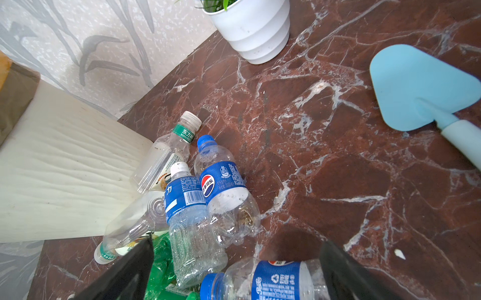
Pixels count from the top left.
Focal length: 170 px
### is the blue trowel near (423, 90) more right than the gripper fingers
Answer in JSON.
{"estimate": true}

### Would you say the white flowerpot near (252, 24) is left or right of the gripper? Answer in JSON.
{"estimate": "right"}

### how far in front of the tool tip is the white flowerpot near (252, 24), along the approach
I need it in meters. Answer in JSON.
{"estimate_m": 0.232}

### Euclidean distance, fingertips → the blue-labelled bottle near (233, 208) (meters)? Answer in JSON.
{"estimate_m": 0.092}

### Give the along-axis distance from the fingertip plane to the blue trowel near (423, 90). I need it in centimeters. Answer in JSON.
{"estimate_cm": 11.8}

